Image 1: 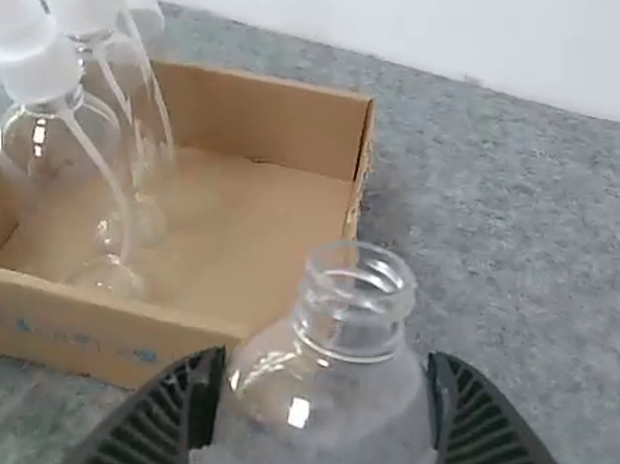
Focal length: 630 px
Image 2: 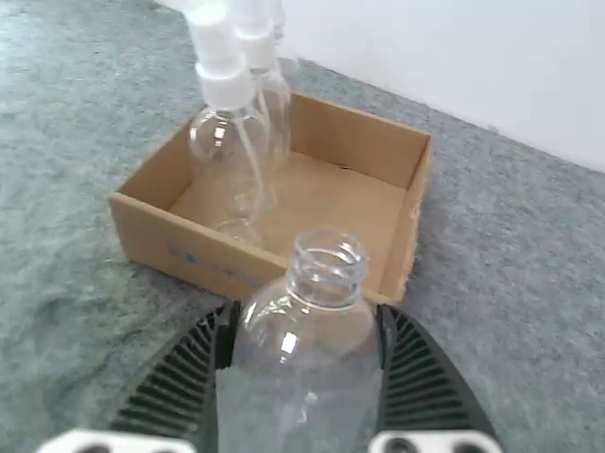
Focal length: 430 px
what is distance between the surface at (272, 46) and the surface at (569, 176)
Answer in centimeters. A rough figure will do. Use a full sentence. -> A string stretched from the surface at (272, 46) to the surface at (569, 176) would measure 34 cm.
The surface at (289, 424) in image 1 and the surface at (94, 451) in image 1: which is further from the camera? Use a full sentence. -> In terms of distance to the camera, between the surface at (289, 424) in image 1 and the surface at (94, 451) in image 1 the larger belongs to the surface at (289, 424) in image 1.
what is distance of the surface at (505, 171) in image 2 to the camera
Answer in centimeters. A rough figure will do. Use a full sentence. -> The picture puts the surface at (505, 171) in image 2 at a depth of 42 cm.
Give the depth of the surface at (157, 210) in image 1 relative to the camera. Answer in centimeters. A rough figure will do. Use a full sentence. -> The distance between the lens and the surface at (157, 210) in image 1 is 35 cm.
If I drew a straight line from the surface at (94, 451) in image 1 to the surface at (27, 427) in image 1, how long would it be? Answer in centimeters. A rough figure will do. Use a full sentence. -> The segment joining the surface at (94, 451) in image 1 and the surface at (27, 427) in image 1 has a length of 20 cm.
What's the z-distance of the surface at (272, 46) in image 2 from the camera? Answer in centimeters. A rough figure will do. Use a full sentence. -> The distance from the camera to the surface at (272, 46) in image 2 is 25 cm.
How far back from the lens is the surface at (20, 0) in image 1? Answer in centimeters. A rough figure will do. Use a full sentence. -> The surface at (20, 0) in image 1 has a depth from the camera of 19 cm.
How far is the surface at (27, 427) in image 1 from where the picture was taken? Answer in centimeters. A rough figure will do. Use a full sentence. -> The distance from the camera to the surface at (27, 427) in image 1 is 26 cm.
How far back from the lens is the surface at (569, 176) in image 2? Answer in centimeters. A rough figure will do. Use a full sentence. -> The surface at (569, 176) in image 2 appears at a camera distance of 43 cm.
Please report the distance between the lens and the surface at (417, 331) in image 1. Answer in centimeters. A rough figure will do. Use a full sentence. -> By my estimate, the surface at (417, 331) in image 1 is 31 cm from the camera.
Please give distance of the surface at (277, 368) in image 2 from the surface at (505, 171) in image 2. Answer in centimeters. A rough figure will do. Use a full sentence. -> Going straight from the surface at (277, 368) in image 2 to the surface at (505, 171) in image 2 covers 38 cm.
